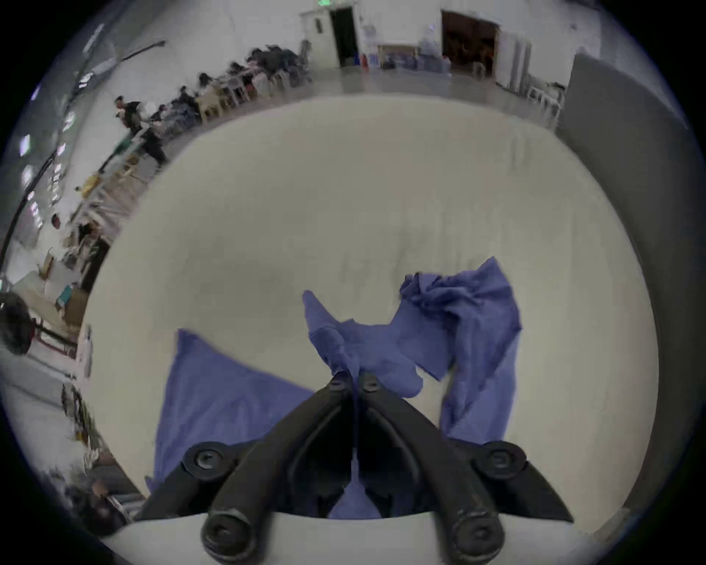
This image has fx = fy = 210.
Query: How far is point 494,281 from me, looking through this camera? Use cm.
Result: Approx. 23.5 centimeters.
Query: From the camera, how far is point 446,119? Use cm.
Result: Approx. 47.8 centimeters.
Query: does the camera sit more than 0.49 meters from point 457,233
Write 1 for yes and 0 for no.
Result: 0
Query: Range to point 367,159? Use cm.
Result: Approx. 38.9 centimeters.
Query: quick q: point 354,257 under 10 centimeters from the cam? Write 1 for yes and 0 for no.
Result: 0
